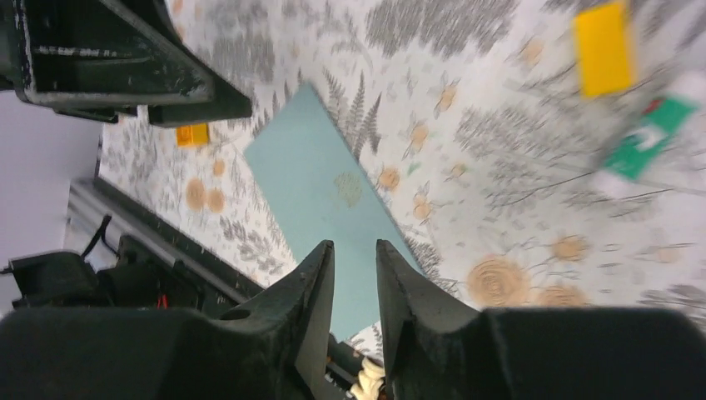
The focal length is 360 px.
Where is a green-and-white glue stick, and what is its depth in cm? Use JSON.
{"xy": [673, 110], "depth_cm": 18.9}
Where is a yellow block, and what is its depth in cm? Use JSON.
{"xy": [604, 43], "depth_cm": 20.8}
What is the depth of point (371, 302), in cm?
31.2
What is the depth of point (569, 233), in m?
0.23
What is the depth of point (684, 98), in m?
0.19
